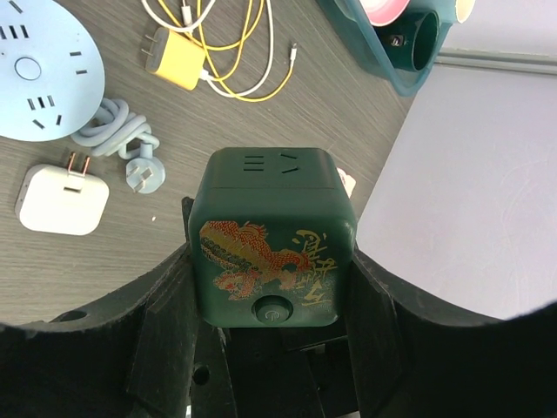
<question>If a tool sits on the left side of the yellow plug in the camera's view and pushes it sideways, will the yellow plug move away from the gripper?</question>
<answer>No.</answer>
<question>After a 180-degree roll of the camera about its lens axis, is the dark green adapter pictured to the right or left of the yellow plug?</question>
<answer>Left.</answer>
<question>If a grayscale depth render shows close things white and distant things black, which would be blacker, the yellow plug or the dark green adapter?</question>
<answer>The yellow plug.</answer>
